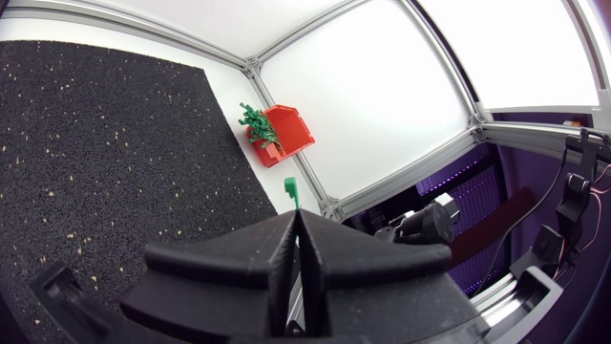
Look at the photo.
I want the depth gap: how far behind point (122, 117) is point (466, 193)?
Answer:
188.9 cm
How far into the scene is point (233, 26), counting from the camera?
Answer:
60.3 cm
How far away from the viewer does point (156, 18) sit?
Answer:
37.7 cm
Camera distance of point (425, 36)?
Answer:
68.6 cm
